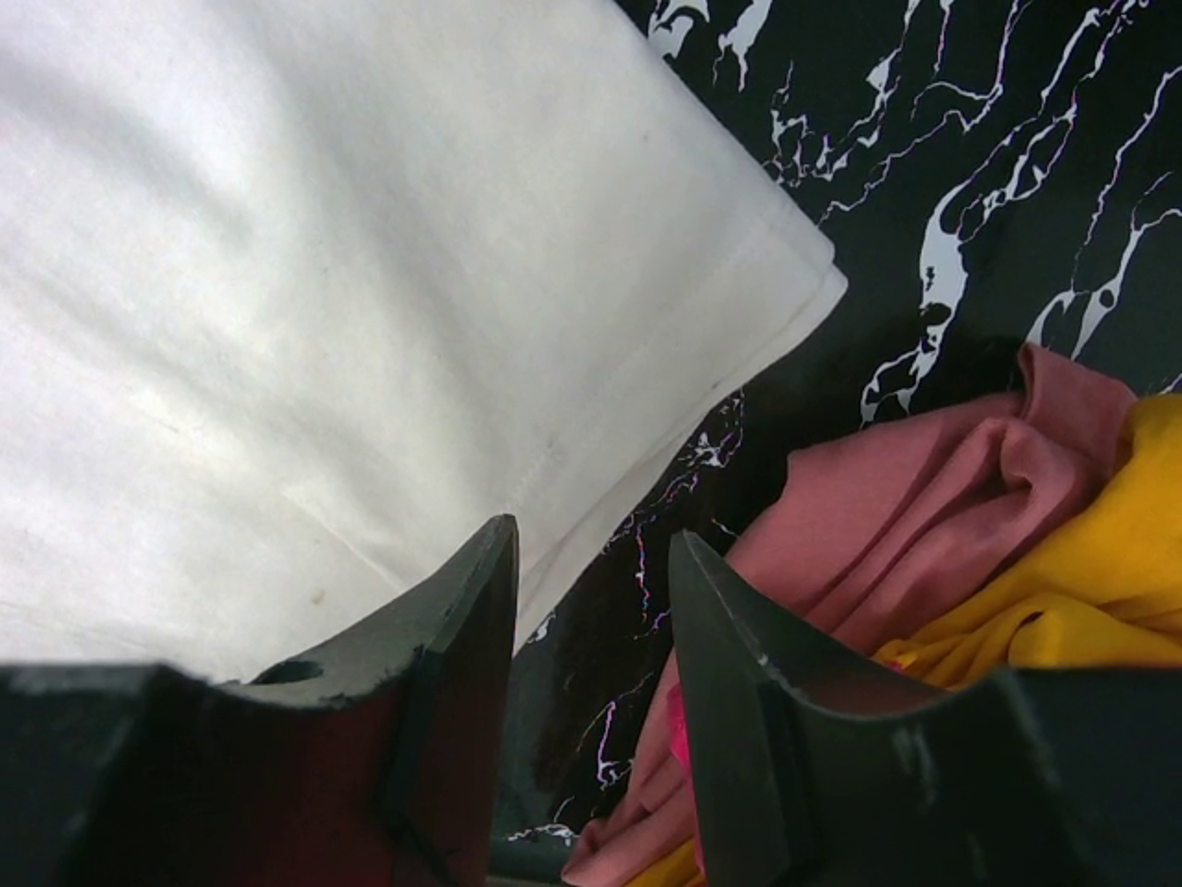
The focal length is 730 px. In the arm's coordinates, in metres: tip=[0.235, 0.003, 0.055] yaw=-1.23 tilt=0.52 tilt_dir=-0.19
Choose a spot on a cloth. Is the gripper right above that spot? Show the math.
Cloth: pixel (372, 276)
Where the gripper would land: (550, 472)
Gap right in the picture ≈ -0.036 m
Gap up in the picture ≈ 0.050 m
Picture right, in the arm's axes = (cos(yaw), sin(yaw)) = (cos(-1.23), sin(-1.23)) = (0.334, -0.942)
Picture up, in the arm's axes = (-sin(yaw), cos(yaw)) = (0.942, 0.334)
Move = gap right × picture right + gap up × picture up = -0.036 × (0.334, -0.942) + 0.050 × (0.942, 0.334) = (0.035, 0.051) m
Goal = tip + move = (0.235, 0.003) + (0.035, 0.051) = (0.270, 0.054) m
Length of the move = √(0.035² + 0.051²) = 0.062 m
Lined up (within 0.02 m)? 0.062 ≥ 0.02, so no
